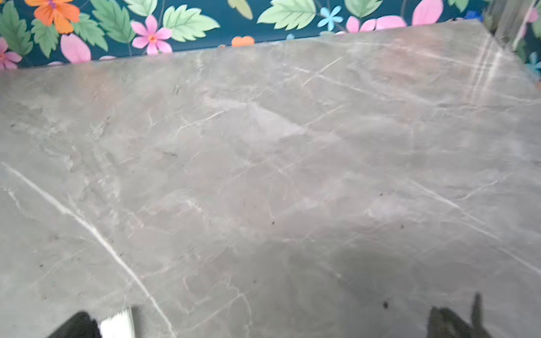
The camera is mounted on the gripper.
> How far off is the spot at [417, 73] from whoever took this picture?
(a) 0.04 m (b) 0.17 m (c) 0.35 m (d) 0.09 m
c
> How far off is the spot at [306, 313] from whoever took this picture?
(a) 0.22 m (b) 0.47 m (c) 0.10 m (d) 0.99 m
a
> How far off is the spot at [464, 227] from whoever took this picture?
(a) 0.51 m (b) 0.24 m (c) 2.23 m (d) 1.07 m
b
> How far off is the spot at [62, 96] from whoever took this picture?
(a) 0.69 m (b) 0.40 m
b
